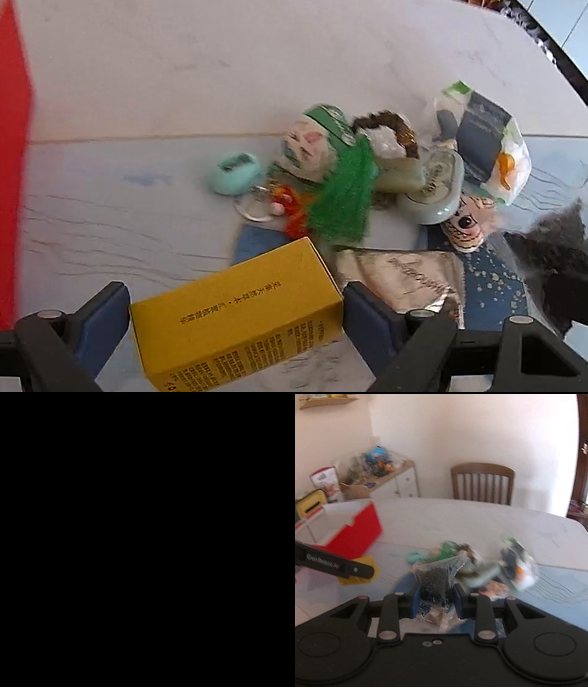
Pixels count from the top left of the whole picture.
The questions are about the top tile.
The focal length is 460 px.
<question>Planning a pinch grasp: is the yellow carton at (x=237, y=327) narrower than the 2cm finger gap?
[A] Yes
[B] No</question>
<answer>[B]</answer>
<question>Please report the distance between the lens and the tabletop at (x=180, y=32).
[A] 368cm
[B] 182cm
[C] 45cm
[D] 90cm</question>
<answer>[C]</answer>
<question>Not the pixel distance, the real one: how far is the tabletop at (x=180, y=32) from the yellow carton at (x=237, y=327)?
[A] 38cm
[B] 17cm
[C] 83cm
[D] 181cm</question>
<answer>[A]</answer>
